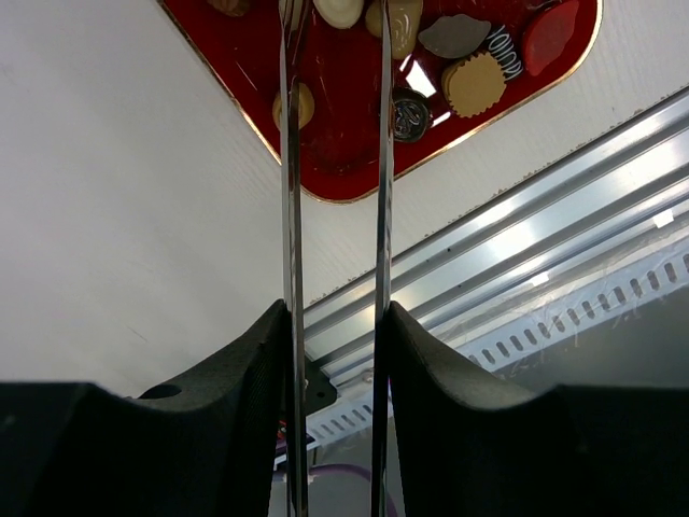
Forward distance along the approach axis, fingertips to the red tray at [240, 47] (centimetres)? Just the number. 13.9
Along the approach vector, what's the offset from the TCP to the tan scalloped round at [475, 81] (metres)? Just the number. 0.114
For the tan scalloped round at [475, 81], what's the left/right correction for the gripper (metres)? 0.067 to the right
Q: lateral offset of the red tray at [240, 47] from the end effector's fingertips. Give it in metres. 0.049 to the left
